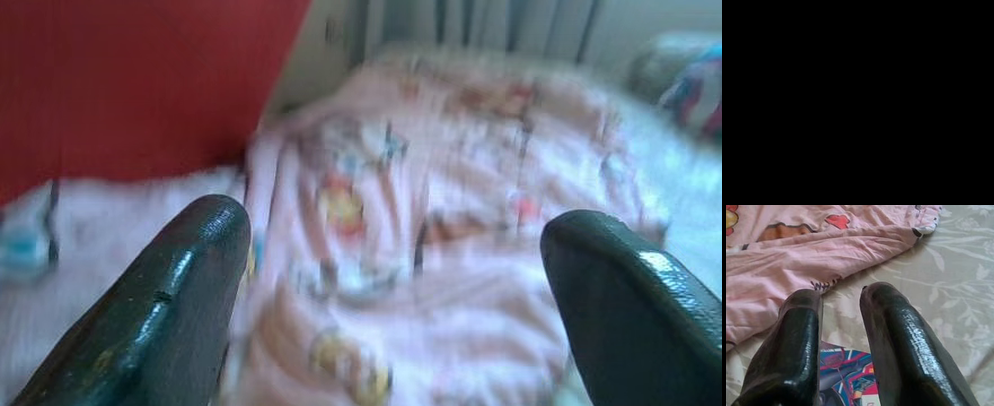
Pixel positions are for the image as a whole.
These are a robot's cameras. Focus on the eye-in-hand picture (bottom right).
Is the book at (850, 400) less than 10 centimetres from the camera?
no
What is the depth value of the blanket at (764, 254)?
I'd estimate 47.2 centimetres.
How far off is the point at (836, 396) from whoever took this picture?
It's 35.0 centimetres away.
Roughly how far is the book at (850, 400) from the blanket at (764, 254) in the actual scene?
Just about 30.6 centimetres.
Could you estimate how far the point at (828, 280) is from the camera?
The point at (828, 280) sits about 46.9 centimetres away.
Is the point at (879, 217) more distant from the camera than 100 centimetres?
no
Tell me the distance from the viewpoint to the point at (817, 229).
Looks like 57.6 centimetres.
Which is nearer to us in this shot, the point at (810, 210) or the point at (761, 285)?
That's the point at (761, 285).
